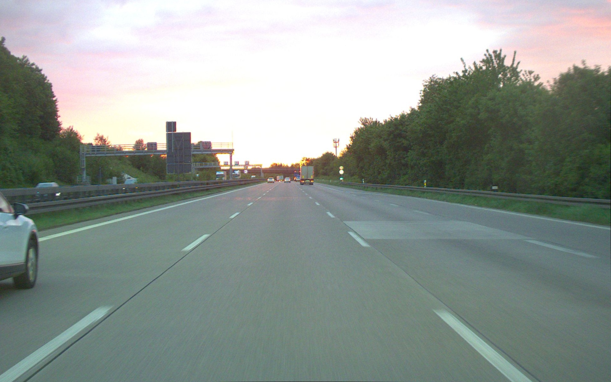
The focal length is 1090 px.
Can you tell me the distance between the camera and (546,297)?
1357 cm

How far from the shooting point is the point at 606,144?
168 feet

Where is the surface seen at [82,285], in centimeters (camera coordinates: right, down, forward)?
(-296, 130, 1459)

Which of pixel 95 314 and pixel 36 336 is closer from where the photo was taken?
pixel 36 336

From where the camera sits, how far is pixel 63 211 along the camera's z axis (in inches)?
1363

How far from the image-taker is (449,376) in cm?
824

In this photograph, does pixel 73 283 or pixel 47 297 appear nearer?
pixel 47 297

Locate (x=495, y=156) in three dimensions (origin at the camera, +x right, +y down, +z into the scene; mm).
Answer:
(12861, -2031, 72937)

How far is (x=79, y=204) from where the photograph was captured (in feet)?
117

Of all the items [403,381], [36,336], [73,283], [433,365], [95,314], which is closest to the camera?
[403,381]

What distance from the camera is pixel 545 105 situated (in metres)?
61.6

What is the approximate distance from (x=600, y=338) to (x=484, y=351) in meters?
1.44

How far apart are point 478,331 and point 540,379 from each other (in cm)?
243

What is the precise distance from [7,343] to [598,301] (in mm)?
7061

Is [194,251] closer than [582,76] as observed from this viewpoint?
Yes

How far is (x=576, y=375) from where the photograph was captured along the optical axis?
27.0ft

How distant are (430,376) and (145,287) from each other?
6977 millimetres

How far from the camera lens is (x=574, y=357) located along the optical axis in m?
8.99

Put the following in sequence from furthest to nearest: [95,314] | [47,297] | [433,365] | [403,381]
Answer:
[47,297]
[95,314]
[433,365]
[403,381]

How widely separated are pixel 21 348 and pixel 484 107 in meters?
72.0

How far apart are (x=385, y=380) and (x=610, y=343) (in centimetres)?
285

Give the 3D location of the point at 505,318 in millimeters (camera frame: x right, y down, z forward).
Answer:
(2131, 1379, 11510)

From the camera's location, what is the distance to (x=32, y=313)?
11.7 meters
